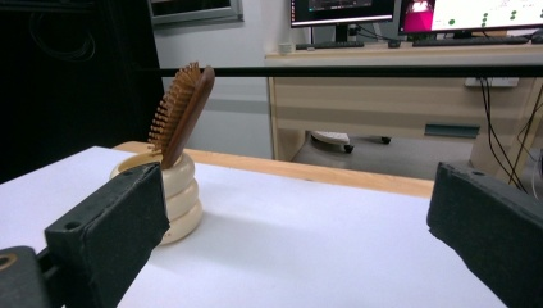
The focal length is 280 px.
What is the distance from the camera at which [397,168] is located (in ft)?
5.796

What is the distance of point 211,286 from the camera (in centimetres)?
29.1

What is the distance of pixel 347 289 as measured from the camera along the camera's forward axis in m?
0.277

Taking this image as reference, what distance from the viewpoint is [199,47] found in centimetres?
159.4

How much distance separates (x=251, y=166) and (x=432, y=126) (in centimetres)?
110.9

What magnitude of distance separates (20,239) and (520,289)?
0.522m

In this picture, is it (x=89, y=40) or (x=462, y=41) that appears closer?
(x=462, y=41)

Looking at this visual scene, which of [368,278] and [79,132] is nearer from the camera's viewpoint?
[368,278]

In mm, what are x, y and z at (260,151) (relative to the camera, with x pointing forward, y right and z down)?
(1735, -62, -10)

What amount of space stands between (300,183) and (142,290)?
0.916ft

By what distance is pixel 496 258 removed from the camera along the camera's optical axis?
0.070 metres

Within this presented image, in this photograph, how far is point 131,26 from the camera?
1446mm

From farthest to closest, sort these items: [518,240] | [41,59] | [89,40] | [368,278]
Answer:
[89,40] → [41,59] → [368,278] → [518,240]

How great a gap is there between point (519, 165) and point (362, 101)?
0.723m

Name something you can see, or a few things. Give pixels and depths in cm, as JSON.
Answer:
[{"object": "cup", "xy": [180, 195], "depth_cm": 34.2}]

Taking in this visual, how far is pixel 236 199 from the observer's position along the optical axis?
0.443 m

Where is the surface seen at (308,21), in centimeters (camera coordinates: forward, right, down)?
(170.2, 23.0, -81.2)

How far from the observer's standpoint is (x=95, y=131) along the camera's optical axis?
155.3 centimetres
